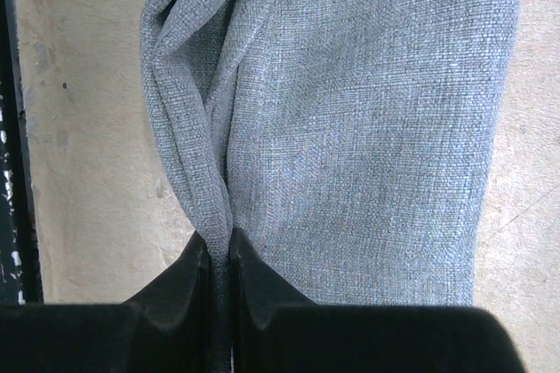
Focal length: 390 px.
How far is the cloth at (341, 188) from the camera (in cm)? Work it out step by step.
Actual size ≈ 10.0 cm
Edge pixels: (173, 188), (483, 188)
Size in pixels = 483 − 173 = 310 px
Depth = focal length × actual size ÷ size in pixels = 390 × 10.0 ÷ 310 = 12.6 cm
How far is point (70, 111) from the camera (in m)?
0.167
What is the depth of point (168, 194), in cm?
16.4
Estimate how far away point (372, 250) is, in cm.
13.5
